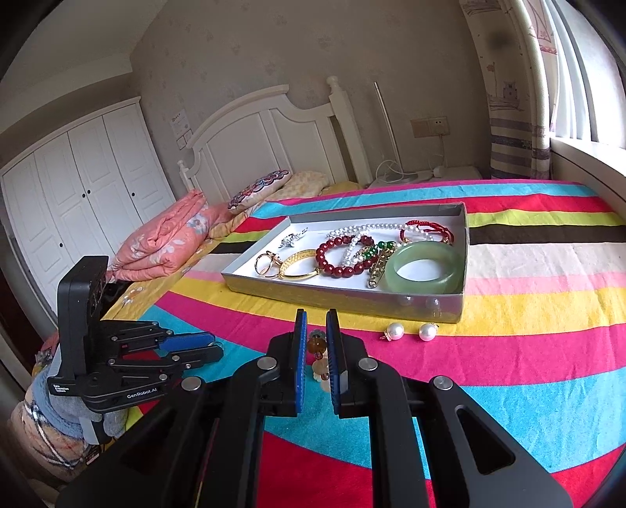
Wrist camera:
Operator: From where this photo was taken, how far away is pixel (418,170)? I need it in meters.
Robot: 1.022 meters
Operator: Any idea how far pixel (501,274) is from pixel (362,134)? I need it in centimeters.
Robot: 108.5 centimeters
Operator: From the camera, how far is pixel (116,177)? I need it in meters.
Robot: 1.580 meters
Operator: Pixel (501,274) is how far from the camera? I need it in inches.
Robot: 7.2 inches
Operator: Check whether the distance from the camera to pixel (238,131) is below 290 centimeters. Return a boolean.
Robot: true
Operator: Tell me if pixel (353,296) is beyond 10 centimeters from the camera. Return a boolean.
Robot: true
